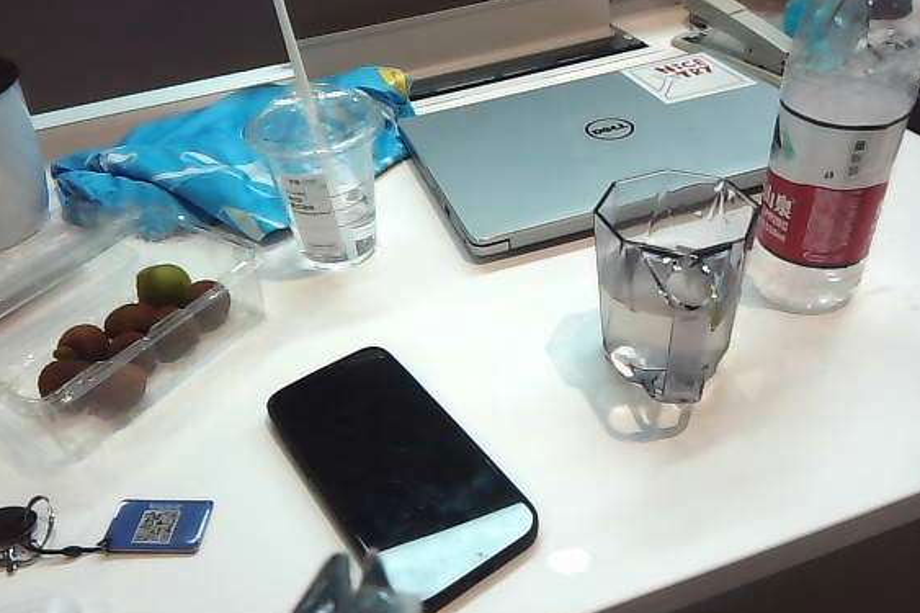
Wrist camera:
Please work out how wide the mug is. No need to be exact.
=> 0.07 meters
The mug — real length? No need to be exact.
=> 0.12 meters
